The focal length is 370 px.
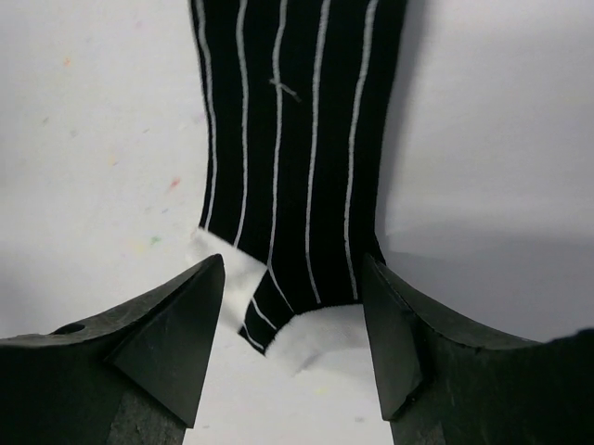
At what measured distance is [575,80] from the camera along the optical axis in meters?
0.109

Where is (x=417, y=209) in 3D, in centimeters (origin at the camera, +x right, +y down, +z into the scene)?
(4.3, -0.4, 14.0)

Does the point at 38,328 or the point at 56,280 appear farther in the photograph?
the point at 38,328

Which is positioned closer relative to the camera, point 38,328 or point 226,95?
point 226,95

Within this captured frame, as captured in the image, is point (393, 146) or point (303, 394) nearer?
point (393, 146)

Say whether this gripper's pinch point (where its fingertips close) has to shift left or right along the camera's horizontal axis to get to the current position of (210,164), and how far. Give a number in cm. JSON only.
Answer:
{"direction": "left", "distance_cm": 4.0}

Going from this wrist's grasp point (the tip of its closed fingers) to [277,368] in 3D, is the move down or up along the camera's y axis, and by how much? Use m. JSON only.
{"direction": "down", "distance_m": 0.060}

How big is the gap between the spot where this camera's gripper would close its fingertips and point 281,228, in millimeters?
21

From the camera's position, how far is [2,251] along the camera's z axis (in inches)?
11.37

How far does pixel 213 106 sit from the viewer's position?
16.5 cm

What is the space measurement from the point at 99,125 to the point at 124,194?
0.040 meters

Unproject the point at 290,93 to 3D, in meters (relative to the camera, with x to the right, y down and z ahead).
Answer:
(-0.006, -0.051, 0.146)

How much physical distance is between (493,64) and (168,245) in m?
0.175

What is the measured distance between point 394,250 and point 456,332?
0.244 ft

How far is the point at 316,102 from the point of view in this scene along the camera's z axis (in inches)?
5.59

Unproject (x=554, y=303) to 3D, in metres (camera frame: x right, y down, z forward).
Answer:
(0.089, 0.029, 0.128)

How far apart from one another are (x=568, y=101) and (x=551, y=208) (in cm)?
3.4

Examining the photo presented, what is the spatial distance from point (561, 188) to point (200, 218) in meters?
0.155

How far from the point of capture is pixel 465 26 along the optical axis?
118 mm

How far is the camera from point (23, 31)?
209 mm

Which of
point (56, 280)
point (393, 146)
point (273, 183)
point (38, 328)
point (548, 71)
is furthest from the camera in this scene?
point (38, 328)

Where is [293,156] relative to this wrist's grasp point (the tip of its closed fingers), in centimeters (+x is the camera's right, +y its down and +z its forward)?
(0.1, -4.5, 0.2)

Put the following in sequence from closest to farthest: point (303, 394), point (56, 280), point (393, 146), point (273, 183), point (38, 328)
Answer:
point (393, 146)
point (273, 183)
point (303, 394)
point (56, 280)
point (38, 328)

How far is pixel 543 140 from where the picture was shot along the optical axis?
0.117 metres

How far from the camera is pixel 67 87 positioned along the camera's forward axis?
207mm

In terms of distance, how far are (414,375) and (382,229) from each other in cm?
7.8

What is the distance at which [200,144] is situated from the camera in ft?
0.579
